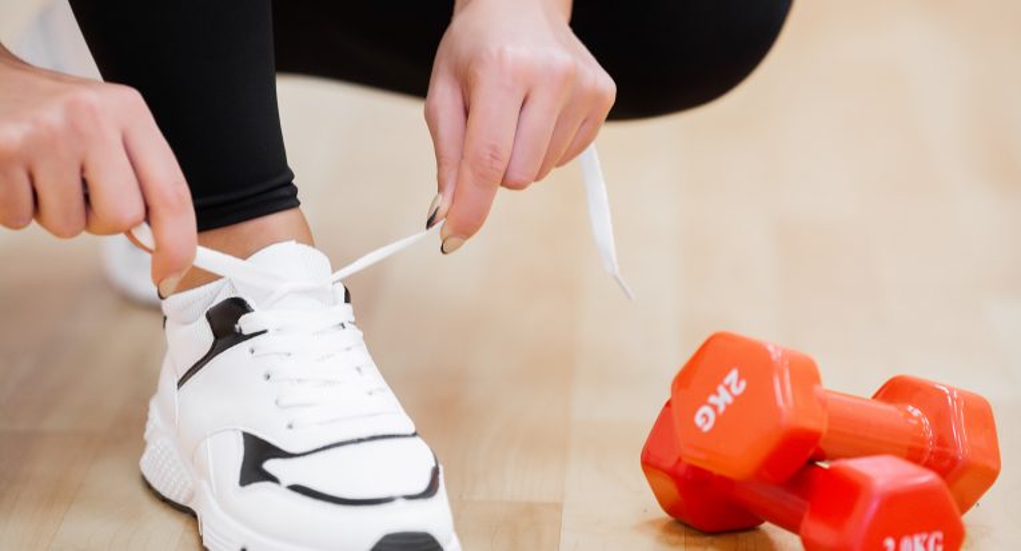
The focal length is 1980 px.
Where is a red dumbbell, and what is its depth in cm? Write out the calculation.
Pixel: (821, 423)
Edge pixels: (671, 394), (997, 444)
Size in the image = √((997 − 671)² + (444 − 394)²) = 330 px
True size ≈ 17.0 cm
Depth = focal length × true size / size in the image = 1980 × 17.0 / 330 = 102.0 cm
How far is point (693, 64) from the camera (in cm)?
140.2
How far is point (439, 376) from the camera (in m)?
1.34
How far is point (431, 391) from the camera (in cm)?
131.6
